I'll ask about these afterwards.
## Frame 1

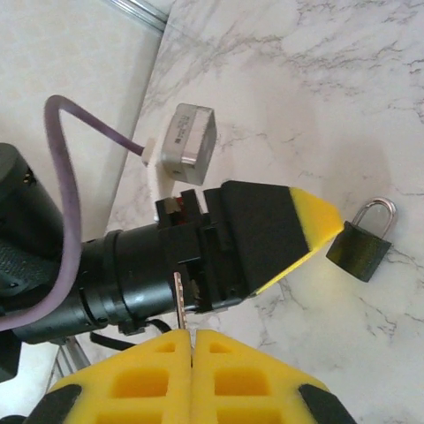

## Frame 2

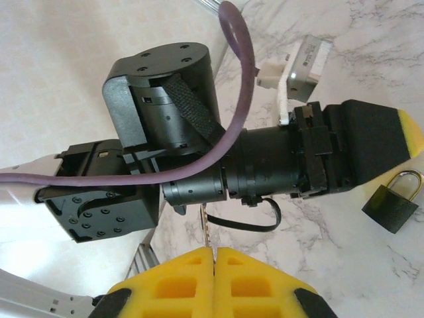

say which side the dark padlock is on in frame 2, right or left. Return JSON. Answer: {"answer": "right"}
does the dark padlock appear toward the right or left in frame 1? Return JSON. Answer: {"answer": "right"}
